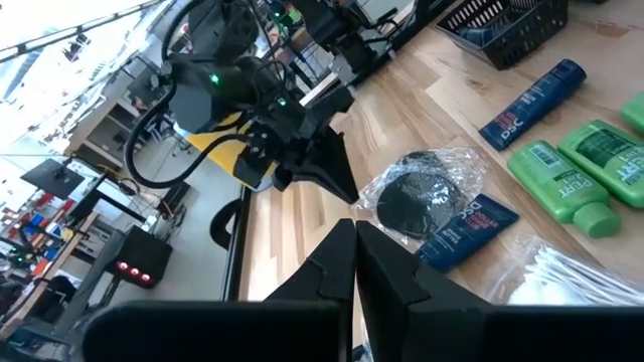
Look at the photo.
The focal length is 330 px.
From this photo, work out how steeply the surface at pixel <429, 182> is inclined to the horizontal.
13 deg
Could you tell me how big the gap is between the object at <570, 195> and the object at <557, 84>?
4cm
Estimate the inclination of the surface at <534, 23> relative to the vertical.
12 deg
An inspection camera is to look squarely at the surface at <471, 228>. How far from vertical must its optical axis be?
18 deg
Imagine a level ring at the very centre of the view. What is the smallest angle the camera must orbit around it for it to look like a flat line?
29 deg
